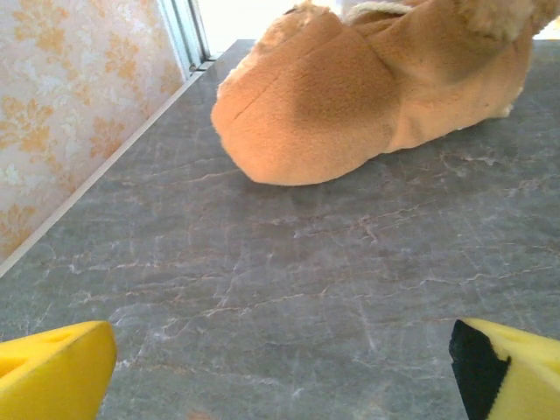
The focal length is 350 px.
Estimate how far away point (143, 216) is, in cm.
25.0
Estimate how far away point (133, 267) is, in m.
0.218
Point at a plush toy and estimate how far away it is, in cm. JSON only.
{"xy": [331, 92], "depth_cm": 18.9}
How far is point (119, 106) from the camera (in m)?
0.395
